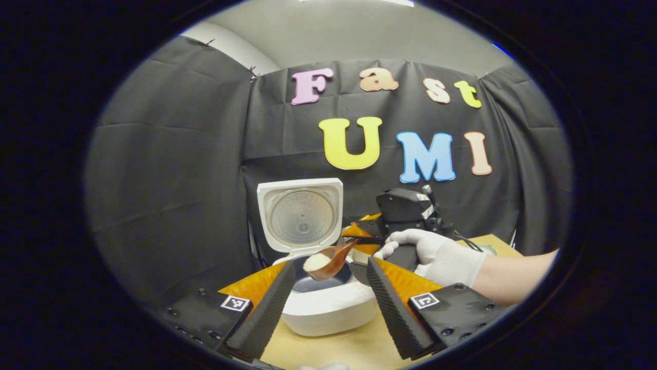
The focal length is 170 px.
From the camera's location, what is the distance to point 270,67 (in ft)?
5.499

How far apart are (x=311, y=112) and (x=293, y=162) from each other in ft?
1.204

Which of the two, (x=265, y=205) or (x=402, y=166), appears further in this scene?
(x=402, y=166)

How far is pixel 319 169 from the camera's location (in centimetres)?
89.1

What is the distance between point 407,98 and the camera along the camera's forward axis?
0.778 m

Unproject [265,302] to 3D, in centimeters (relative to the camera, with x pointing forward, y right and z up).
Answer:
(7.0, -3.8, -8.0)

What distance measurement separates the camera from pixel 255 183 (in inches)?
36.39

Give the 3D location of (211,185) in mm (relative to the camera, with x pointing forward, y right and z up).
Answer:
(688, -597, 7)

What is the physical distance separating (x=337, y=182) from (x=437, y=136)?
0.725 meters

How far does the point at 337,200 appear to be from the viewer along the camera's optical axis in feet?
1.613

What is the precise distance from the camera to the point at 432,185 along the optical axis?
0.762m

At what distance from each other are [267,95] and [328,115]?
1.597ft

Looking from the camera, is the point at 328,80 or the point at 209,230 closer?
the point at 209,230

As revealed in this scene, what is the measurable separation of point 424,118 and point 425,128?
0.227 ft

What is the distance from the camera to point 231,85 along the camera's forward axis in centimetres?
75.2

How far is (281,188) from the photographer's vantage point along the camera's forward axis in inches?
16.19

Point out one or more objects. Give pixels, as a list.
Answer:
- wooden spoon (328, 259)
- table (354, 350)
- rice cooker (328, 308)

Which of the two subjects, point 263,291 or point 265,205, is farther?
point 265,205
